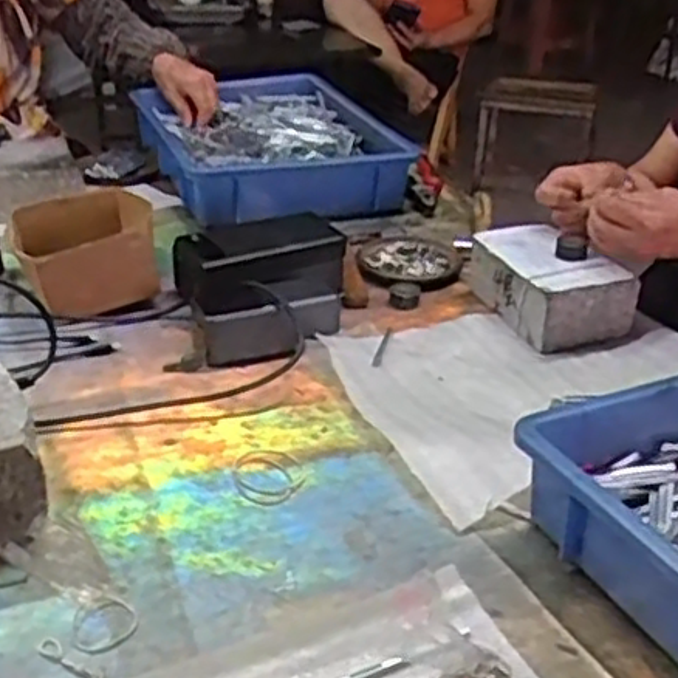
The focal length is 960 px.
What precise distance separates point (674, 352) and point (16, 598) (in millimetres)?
579

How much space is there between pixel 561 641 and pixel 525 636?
21 millimetres

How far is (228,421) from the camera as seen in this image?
752 mm

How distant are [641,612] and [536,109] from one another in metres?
1.920

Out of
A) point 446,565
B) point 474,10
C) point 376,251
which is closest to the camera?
point 446,565

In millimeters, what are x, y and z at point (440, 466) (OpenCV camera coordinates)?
(73, 93, 690)

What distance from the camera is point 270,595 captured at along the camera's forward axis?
59.4 cm

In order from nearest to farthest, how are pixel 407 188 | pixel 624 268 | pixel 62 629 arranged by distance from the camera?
1. pixel 62 629
2. pixel 624 268
3. pixel 407 188

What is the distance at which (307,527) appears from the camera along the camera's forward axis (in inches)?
25.52

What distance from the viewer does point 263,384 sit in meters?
0.798

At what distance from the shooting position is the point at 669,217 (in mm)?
821

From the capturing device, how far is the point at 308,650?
0.547 meters

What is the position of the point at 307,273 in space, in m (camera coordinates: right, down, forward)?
(-0.029, -0.061, 0.888)

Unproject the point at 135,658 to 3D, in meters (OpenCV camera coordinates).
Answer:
(-0.116, 0.182, 0.539)

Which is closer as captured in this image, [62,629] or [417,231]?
[62,629]

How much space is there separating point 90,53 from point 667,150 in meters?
0.835

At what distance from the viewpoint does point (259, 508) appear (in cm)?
66.5

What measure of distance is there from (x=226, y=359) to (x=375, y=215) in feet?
1.190

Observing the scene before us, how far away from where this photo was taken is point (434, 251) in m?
1.021

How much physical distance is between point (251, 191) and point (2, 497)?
0.558 metres

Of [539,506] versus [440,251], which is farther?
[440,251]

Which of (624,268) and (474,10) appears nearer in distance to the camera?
(624,268)

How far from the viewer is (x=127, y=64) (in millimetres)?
1358
